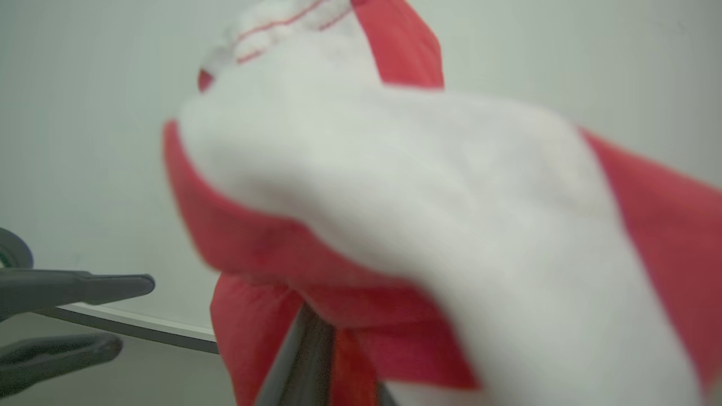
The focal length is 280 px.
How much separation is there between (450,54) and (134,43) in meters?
0.53

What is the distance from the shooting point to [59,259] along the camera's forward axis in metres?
0.60

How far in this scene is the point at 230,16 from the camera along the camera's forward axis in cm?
42.1

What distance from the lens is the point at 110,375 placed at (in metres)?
0.57

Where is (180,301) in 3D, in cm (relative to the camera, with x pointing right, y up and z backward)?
(-41.1, -17.1, -62.4)

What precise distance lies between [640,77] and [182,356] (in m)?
1.08

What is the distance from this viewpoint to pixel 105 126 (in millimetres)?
492

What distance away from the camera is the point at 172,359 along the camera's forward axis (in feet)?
2.11

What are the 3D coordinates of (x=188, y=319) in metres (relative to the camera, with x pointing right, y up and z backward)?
(-0.405, -0.219, -0.642)

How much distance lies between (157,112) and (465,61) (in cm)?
53.6

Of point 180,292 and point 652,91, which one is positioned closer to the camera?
point 652,91

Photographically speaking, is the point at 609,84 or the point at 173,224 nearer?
the point at 609,84

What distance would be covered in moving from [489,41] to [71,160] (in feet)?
2.62

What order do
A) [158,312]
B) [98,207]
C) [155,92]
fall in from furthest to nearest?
[158,312]
[98,207]
[155,92]

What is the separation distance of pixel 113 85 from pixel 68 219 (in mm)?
317

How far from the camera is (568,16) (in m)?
0.39

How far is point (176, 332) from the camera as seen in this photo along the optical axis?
0.64 meters

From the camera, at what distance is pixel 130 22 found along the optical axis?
42.9cm

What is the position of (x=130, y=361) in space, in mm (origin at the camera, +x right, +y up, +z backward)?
(-529, -311, -614)

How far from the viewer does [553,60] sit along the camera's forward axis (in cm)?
41.7

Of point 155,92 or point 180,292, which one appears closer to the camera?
point 155,92

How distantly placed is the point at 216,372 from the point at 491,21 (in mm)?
881

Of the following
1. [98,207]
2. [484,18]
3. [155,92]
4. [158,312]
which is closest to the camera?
[484,18]
